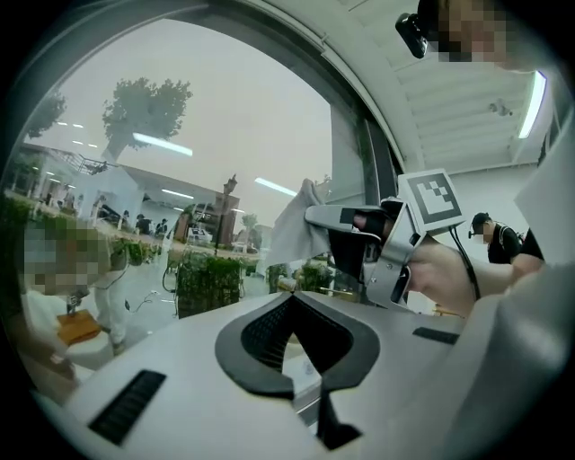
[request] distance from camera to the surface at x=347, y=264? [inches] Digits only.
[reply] 6.9
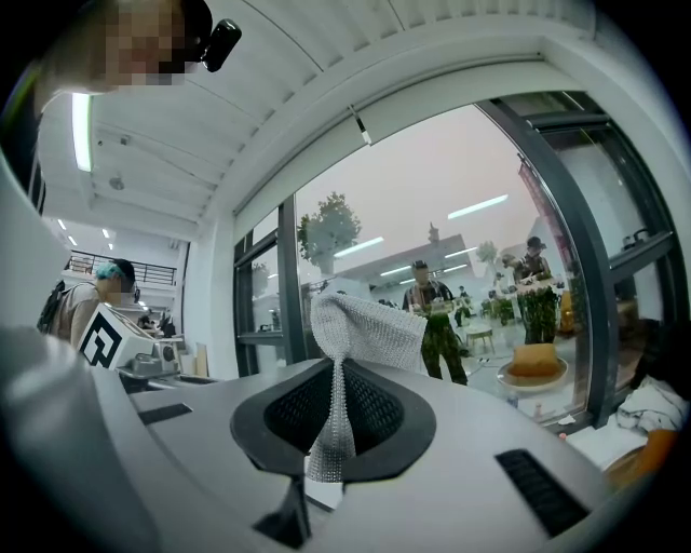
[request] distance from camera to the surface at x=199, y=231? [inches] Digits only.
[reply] 75.6
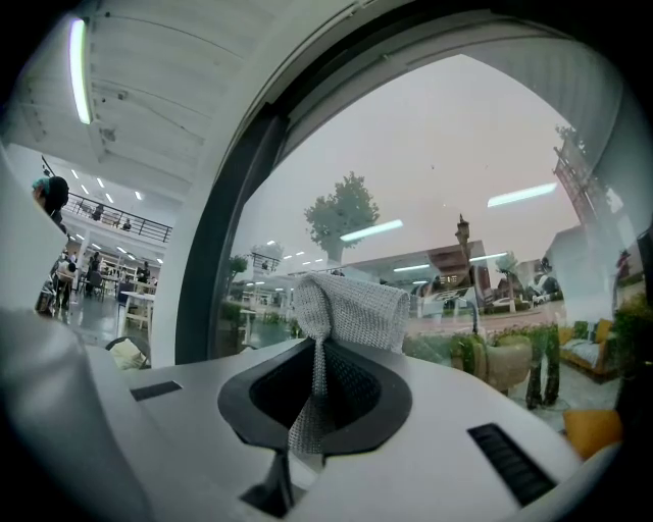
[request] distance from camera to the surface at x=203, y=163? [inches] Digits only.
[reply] 50.1
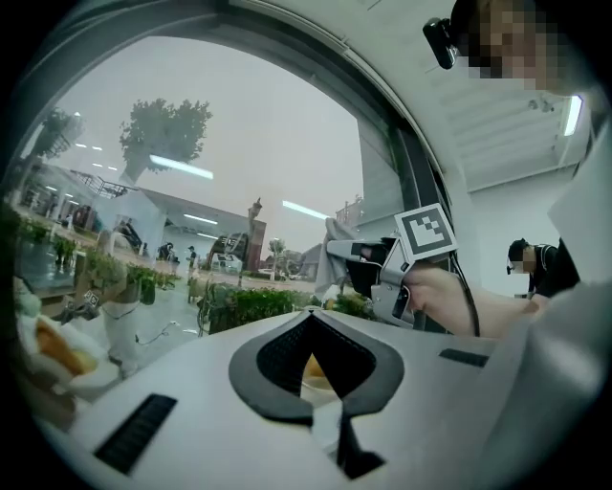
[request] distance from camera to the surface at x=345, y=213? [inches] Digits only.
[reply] 25.9
